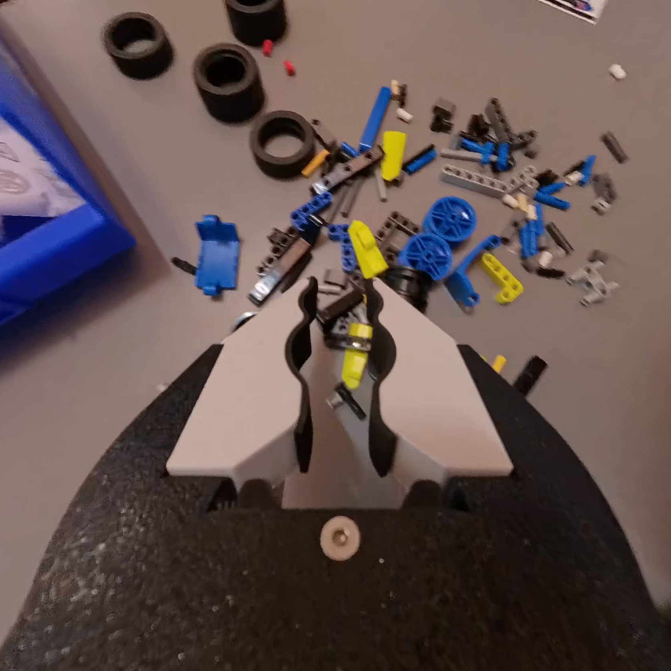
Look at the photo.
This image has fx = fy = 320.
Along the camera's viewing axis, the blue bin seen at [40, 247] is 5.9 inches out.
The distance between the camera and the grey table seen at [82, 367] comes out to 7.6 inches.
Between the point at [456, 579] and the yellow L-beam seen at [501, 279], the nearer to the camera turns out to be the point at [456, 579].
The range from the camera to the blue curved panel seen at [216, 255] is 8.0 inches.
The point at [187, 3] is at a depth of 9.3 inches.
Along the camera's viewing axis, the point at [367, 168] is 8.2 inches out.
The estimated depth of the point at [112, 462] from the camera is 2.6 inches.
